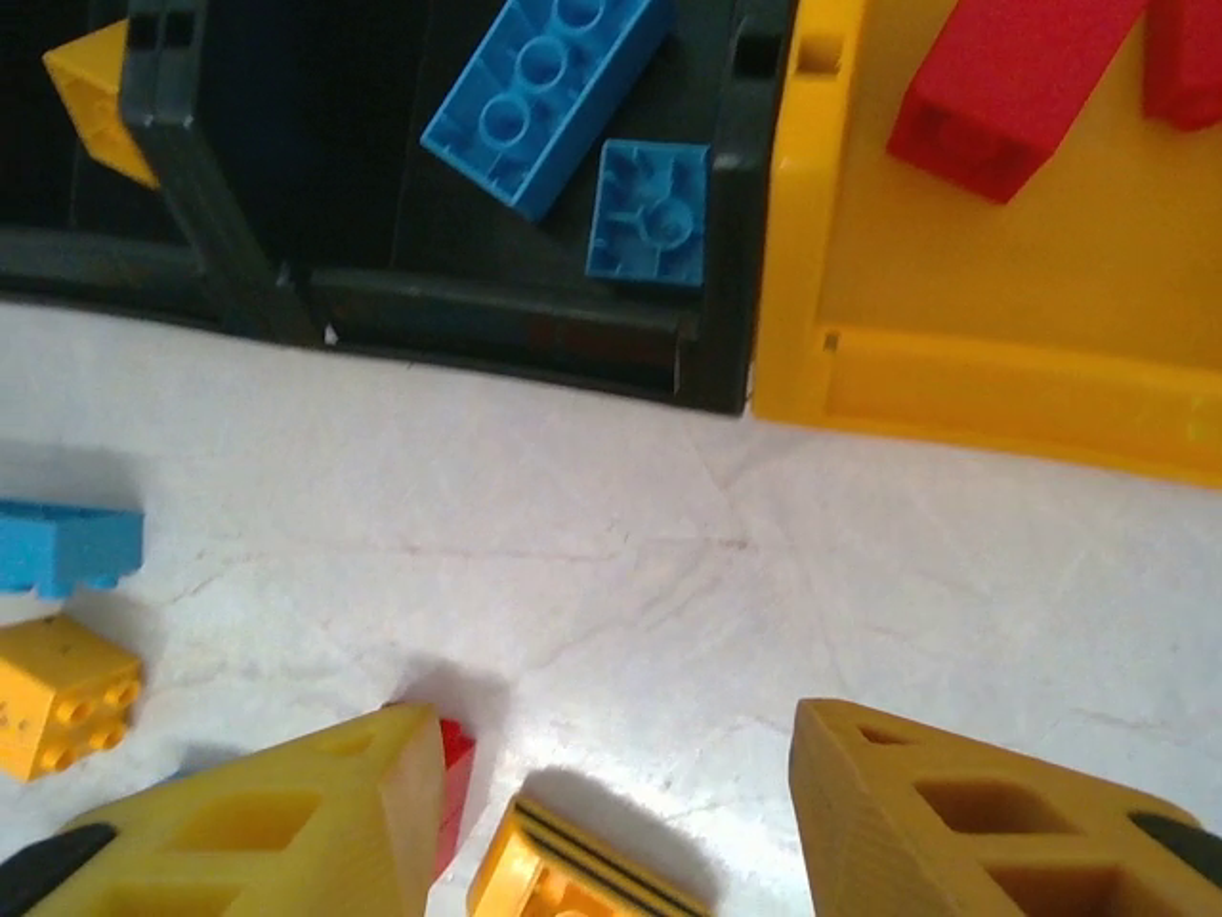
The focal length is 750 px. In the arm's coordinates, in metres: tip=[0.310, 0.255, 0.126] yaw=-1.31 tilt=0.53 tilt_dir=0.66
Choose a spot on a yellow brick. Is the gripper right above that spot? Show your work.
Yellow brick: at (573, 870)
Where the gripper would land: (705, 599)
Offset right in the image ~ -0.034 m
Offset up in the image ~ -0.068 m
Image right, in the arm's axes = (cos(yaw), sin(yaw)) = (cos(-1.31), sin(-1.31)) = (0.258, -0.966)
Image up, in the arm's axes = (-sin(yaw), cos(yaw)) = (0.966, 0.258)
Move = offset right * image right + offset up * image up = -0.034 * (0.258, -0.966) + (-0.068) * (0.966, 0.258) = (-0.074, 0.015) m
New position = tip + move = (0.310, 0.255) + (-0.074, 0.015) = (0.236, 0.270) m
Distance to move = sqrt((-0.074)**2 + 0.015**2) = 0.076 m
Lined up (within 0.02 m)? 0.076 >= 0.02, so no
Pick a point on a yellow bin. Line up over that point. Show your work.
Yellow bin: at (993, 363)
Where the gripper would land: (705, 599)
Offset right in the image ~ 0.060 m
Offset up in the image ~ 0.054 m
Image right, in the arm's axes = (cos(yaw), sin(yaw)) = (cos(-1.31), sin(-1.31)) = (0.258, -0.966)
Image up, in the arm's axes = (-sin(yaw), cos(yaw)) = (0.966, 0.258)
Move = offset right * image right + offset up * image up = 0.060 * (0.258, -0.966) + 0.054 * (0.966, 0.258) = (0.068, -0.044) m
New position = tip + move = (0.310, 0.255) + (0.068, -0.044) = (0.378, 0.211) m
Distance to move = sqrt(0.068**2 + (-0.044)**2) = 0.081 m
Lined up before moving (within 0.02 m)? 0.081 >= 0.02, so no
